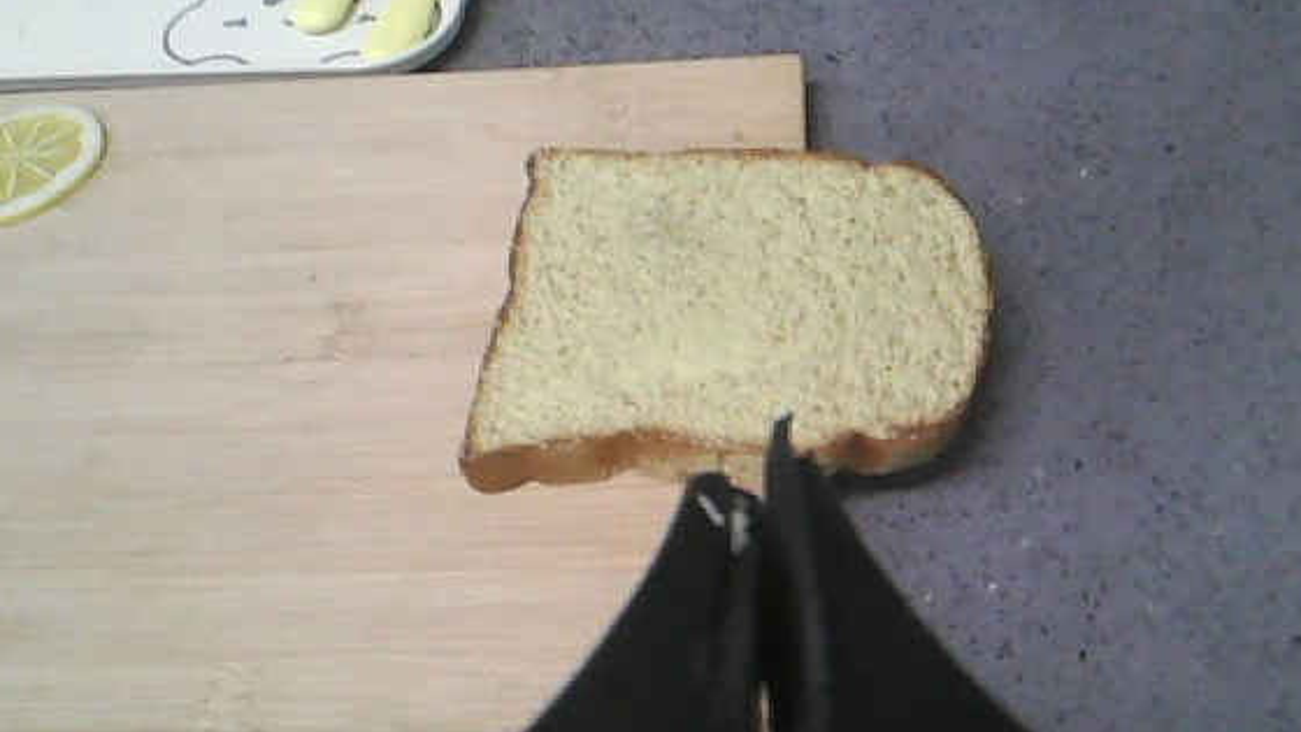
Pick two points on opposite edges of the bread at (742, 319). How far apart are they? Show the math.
True span ≈ 13.8 cm
Edges: (498, 319), (988, 319)
Span in pixels = 988 − 498 = 490 px
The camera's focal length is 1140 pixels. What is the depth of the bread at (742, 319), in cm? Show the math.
Depth = focal length × true span ÷ span in pixels = 1140 × 13.8 ÷ 490 = 32.1 cm
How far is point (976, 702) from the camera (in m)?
0.073
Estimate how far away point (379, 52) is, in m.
0.443
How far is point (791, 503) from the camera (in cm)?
10.3
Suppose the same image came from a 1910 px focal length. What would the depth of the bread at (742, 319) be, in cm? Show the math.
Depth = focal length × true span ÷ span in pixels = 1910 × 13.8 ÷ 490 = 53.8 cm
